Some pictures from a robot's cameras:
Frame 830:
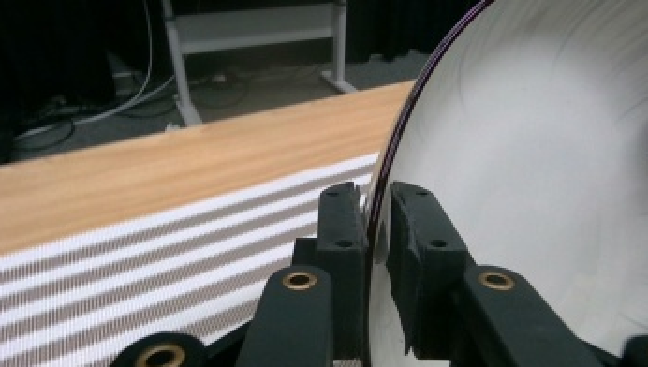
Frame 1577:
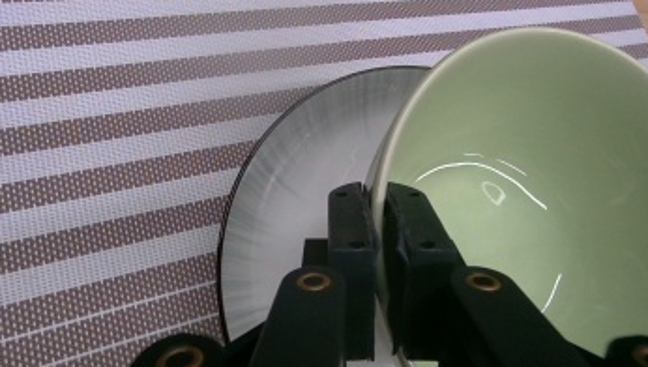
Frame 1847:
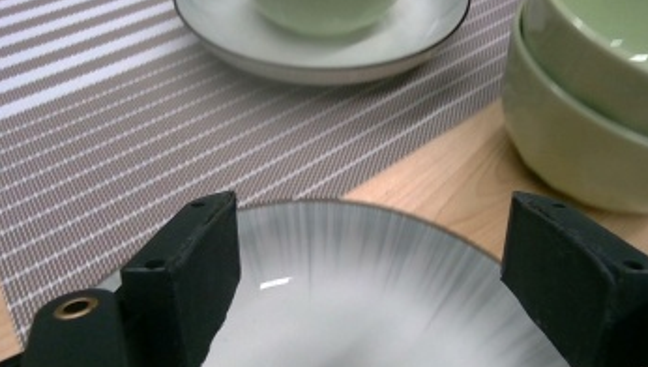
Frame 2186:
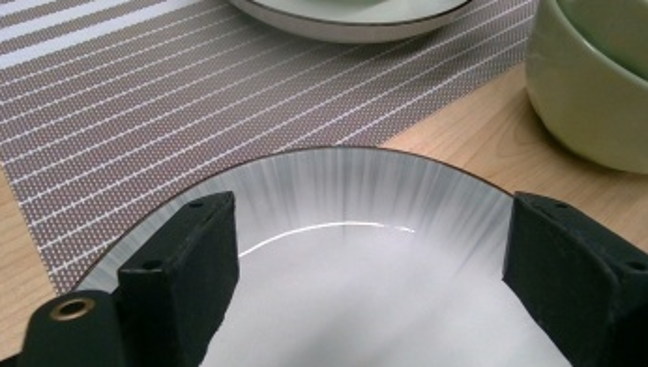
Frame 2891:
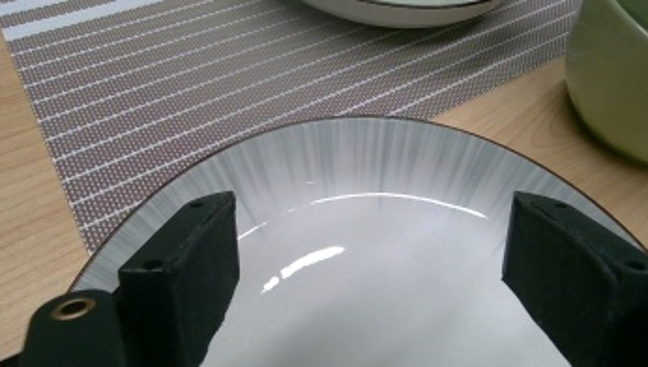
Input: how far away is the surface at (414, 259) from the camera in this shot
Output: 154 mm
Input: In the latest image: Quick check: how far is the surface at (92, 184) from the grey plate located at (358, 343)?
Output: 125 mm
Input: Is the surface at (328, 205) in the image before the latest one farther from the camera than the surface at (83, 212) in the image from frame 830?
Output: no
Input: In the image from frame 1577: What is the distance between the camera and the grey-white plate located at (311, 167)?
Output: 183 mm
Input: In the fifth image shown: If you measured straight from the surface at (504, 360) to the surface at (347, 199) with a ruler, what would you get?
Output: 79 mm
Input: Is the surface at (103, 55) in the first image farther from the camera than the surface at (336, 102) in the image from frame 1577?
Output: yes
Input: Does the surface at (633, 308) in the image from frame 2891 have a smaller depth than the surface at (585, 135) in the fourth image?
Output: yes
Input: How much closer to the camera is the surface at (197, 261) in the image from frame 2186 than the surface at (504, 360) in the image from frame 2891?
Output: 59 mm
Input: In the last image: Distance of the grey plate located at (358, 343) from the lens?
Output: 138 mm
